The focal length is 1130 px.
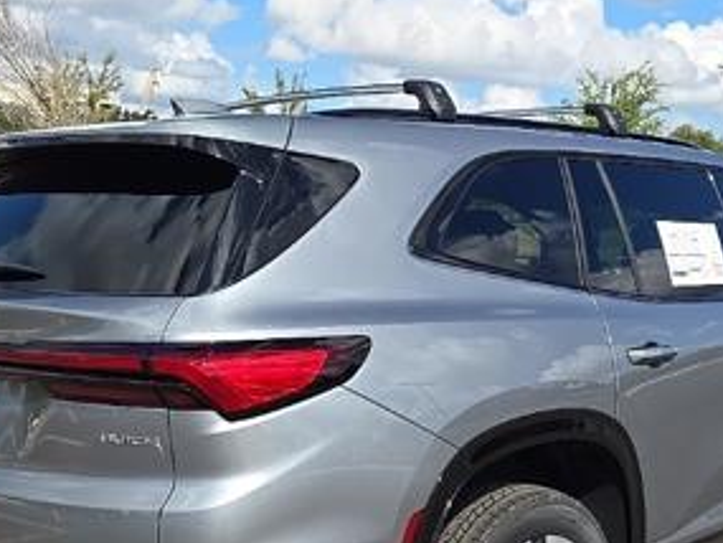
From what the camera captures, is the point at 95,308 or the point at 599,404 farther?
the point at 599,404

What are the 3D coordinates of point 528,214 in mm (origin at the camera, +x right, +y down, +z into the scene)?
(480, -165, 3242)

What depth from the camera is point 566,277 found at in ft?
10.6

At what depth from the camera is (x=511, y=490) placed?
2.94 m

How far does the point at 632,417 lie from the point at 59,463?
1574mm

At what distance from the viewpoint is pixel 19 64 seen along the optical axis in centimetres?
1828

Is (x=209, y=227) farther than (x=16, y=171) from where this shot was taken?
No

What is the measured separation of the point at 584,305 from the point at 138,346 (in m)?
1.32

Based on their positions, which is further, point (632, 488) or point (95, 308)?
point (632, 488)

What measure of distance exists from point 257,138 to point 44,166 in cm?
65

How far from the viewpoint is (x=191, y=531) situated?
95.9 inches

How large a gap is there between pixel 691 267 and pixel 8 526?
2216 mm

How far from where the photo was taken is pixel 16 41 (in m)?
18.3

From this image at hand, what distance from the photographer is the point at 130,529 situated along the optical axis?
2495 mm

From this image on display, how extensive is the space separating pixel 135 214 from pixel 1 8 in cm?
1644

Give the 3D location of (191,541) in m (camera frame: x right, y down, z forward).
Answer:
(-0.36, 0.57, 2.43)

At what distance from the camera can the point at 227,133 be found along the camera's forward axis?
2847mm

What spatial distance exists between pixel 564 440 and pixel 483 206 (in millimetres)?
677

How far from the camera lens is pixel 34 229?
3021 mm

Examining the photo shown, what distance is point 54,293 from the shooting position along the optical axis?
9.06 feet

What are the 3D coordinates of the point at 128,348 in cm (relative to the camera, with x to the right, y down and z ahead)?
(-49, 17, 251)
